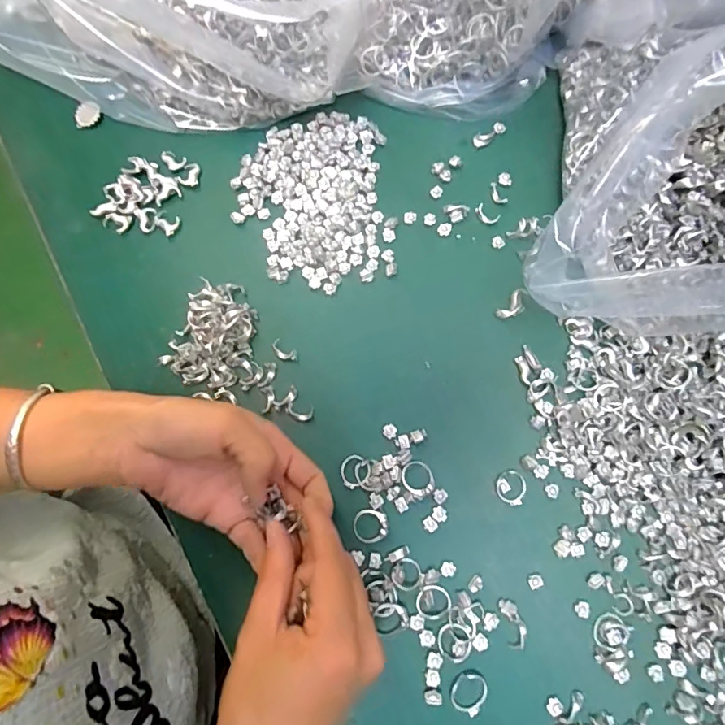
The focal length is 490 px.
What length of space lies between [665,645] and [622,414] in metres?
0.144

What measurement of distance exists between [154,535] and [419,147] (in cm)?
40.7

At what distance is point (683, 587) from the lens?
1.019ft

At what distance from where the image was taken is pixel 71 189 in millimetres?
382

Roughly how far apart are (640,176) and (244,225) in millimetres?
280

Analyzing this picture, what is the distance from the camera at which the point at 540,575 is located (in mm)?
315

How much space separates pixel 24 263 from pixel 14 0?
851 millimetres

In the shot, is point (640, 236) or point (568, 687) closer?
point (568, 687)

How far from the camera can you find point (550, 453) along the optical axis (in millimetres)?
333

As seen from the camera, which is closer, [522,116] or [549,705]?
[549,705]

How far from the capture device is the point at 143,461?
0.272 metres

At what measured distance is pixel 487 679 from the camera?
0.302 metres

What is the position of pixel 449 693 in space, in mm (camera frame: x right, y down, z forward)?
(53, 202, 300)

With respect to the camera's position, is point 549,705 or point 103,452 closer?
point 103,452

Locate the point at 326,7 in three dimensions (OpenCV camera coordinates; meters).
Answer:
(-0.028, -0.274, 0.379)

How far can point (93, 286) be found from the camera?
367 millimetres

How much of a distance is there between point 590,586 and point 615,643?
0.035 m

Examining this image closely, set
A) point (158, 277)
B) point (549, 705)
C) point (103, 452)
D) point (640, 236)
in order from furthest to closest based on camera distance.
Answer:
point (158, 277), point (640, 236), point (549, 705), point (103, 452)

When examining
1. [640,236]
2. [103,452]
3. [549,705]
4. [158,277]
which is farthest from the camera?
[158,277]

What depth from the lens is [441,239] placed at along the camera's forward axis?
373 mm

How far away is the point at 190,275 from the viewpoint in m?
0.367

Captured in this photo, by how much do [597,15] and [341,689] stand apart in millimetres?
464

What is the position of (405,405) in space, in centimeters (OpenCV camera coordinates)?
(3.0, 3.0, 34.4)
